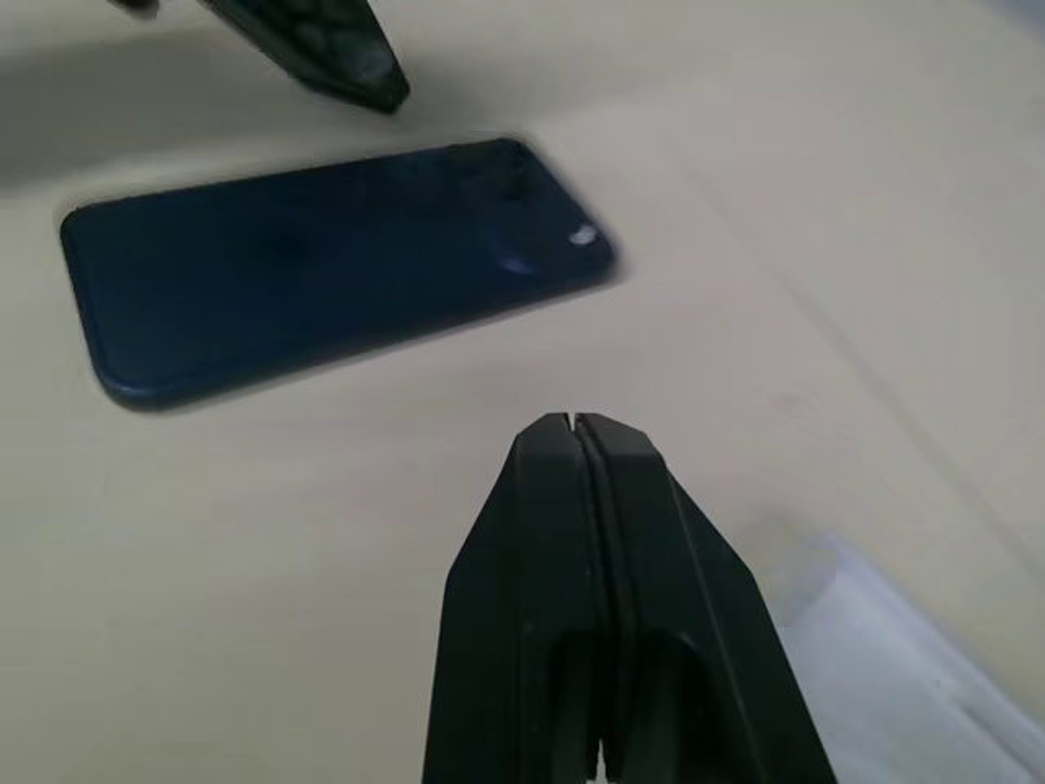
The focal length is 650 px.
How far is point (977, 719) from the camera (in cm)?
15.5
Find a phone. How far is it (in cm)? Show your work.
Position in the image: (484, 204)
Endpoints: (80, 317), (570, 197)
Apparent span = sqrt((570 - 80)^2 + (317 - 197)^2) = 504 px
Physical span ≈ 15.6 cm
Depth = focal length * physical span / apparent span = 650 * 15.6 / 504 = 20.1 cm
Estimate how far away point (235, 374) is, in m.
0.168
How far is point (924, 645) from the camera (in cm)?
16.4
